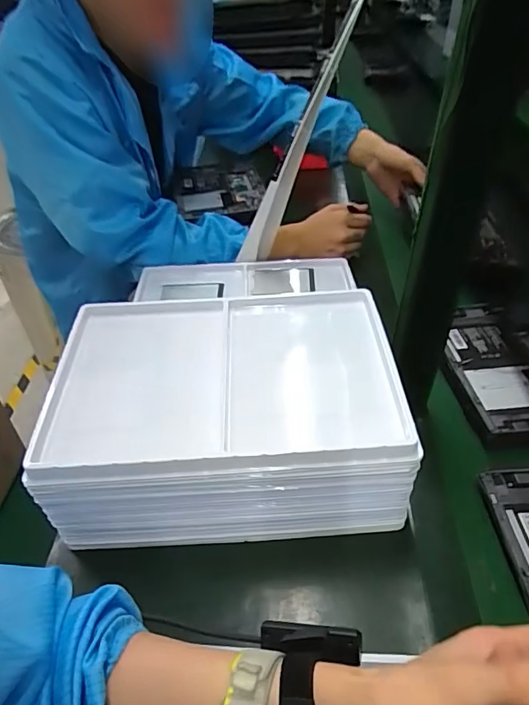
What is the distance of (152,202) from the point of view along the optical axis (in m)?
0.82

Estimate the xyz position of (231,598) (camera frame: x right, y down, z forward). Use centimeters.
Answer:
(-3.6, 27.2, 49.9)

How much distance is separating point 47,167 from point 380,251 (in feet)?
2.15

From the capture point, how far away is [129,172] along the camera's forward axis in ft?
2.64

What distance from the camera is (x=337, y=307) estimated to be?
0.57 metres

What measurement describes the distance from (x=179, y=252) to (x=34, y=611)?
0.63 m

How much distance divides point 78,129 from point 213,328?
1.232 feet

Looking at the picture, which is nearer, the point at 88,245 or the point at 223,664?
the point at 223,664

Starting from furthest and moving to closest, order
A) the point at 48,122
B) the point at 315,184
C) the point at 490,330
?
the point at 315,184
the point at 48,122
the point at 490,330

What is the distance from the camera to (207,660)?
0.28m

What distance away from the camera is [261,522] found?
0.43m

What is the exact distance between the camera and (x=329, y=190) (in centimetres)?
123.8

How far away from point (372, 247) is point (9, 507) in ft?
2.82

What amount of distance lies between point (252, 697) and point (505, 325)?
59.7 centimetres

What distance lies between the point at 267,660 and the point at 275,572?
0.788 feet

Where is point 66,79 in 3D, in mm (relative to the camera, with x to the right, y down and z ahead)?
(-260, -344, 759)

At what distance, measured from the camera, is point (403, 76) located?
205.2cm

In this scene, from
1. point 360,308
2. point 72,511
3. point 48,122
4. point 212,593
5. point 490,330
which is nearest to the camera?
point 72,511

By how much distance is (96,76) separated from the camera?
79.0 centimetres

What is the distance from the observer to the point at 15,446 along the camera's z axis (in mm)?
788

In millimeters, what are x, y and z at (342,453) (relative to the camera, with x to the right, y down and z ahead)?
(63, 83, 386)

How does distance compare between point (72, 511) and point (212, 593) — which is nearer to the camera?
point (72, 511)

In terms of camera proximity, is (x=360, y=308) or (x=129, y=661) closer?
(x=129, y=661)
